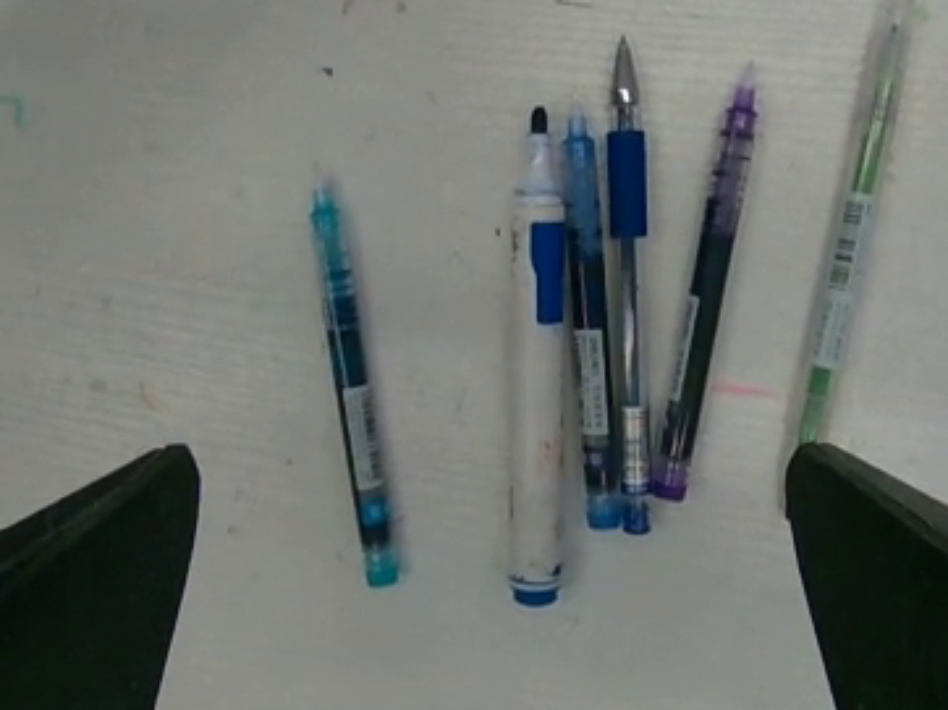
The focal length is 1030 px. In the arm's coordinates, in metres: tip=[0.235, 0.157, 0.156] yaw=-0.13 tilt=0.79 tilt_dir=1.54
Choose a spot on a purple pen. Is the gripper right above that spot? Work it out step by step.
Purple pen: at (703, 302)
Spot straight below the gripper: (545, 324)
Error right in the picture ≈ 0.043 m
Error up in the picture ≈ 0.007 m
Picture right, in the arm's axes = (cos(yaw), sin(yaw)) = (cos(-0.13), sin(-0.13)) = (0.992, -0.130)
Picture up, in the arm's axes = (-sin(yaw), cos(yaw)) = (0.130, 0.992)
Move = error right × picture right + error up × picture up = 0.043 × (0.992, -0.130) + 0.007 × (0.130, 0.992) = (0.044, 0.001) m
Goal = tip + move = (0.235, 0.157) + (0.044, 0.001) = (0.279, 0.158) m
Length of the move = √(0.044² + 0.001²) = 0.044 m
Lined up (within 0.02 m)? 0.044 ≥ 0.02, so no
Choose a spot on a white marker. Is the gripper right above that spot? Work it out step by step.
White marker: at (535, 407)
Spot straight below the gripper: (545, 324)
Error right in the picture ≈ -0.003 m
Error up in the picture ≈ -0.024 m
Picture right, in the arm's axes = (cos(yaw), sin(yaw)) = (cos(-0.13), sin(-0.13)) = (0.992, -0.130)
Picture up, in the arm's axes = (-sin(yaw), cos(yaw)) = (0.130, 0.992)
Move = error right × picture right + error up × picture up = -0.003 × (0.992, -0.130) + (-0.024) × (0.130, 0.992) = (-0.006, -0.023) m
Goal = tip + move = (0.235, 0.157) + (-0.006, -0.023) = (0.229, 0.134) m
Length of the move = √((-0.006)² + (-0.023)²) = 0.024 m
Lined up (within 0.02 m)? 0.024 ≥ 0.02, so no
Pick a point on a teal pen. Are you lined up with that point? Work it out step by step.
Teal pen: at (354, 383)
Spot straight below the gripper: (545, 324)
Error right in the picture ≈ -0.054 m
Error up in the picture ≈ -0.017 m
Picture right, in the arm's axes = (cos(yaw), sin(yaw)) = (cos(-0.13), sin(-0.13)) = (0.992, -0.130)
Picture up, in the arm's axes = (-sin(yaw), cos(yaw)) = (0.130, 0.992)
Move = error right × picture right + error up × picture up = -0.054 × (0.992, -0.130) + (-0.017) × (0.130, 0.992) = (-0.056, -0.010) m
Goal = tip + move = (0.235, 0.157) + (-0.056, -0.010) = (0.179, 0.147) m
Length of the move = √((-0.056)² + (-0.010)²) = 0.057 m
Lined up (within 0.02 m)? 0.057 ≥ 0.02, so no
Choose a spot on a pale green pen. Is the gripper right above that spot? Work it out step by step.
Pale green pen: at (847, 226)
Spot straight below the gripper: (545, 324)
Error right in the picture ≈ 0.081 m
Error up in the picture ≈ 0.028 m
Picture right, in the arm's axes = (cos(yaw), sin(yaw)) = (cos(-0.13), sin(-0.13)) = (0.992, -0.130)
Picture up, in the arm's axes = (-sin(yaw), cos(yaw)) = (0.130, 0.992)
Move = error right × picture right + error up × picture up = 0.081 × (0.992, -0.130) + 0.028 × (0.130, 0.992) = (0.084, 0.017) m
Goal = tip + move = (0.235, 0.157) + (0.084, 0.017) = (0.319, 0.174) m
Length of the move = √(0.084² + 0.017²) = 0.086 m
Lined up (within 0.02 m)? 0.086 ≥ 0.02, so no
